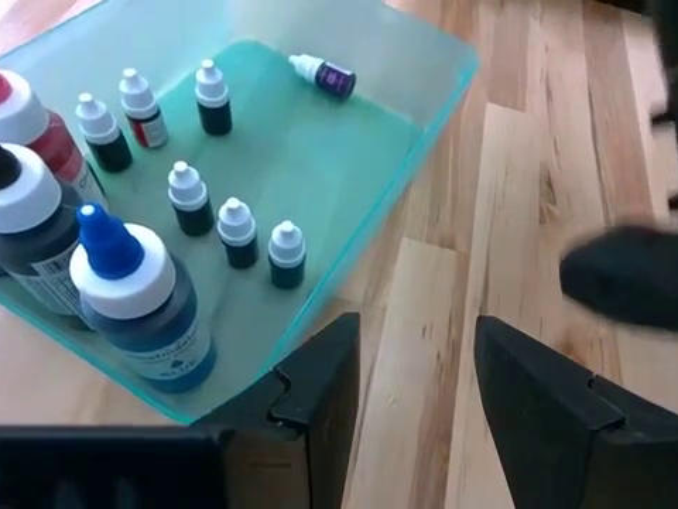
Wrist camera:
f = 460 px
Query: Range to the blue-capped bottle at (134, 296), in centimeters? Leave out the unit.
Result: 14.6
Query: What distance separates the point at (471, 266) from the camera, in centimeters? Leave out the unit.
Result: 27.4
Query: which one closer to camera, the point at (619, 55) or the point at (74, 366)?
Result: point at (74, 366)
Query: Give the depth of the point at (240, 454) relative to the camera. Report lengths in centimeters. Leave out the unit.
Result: 3.5
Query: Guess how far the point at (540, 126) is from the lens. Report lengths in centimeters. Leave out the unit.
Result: 34.6
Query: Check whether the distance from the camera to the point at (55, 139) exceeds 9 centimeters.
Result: yes
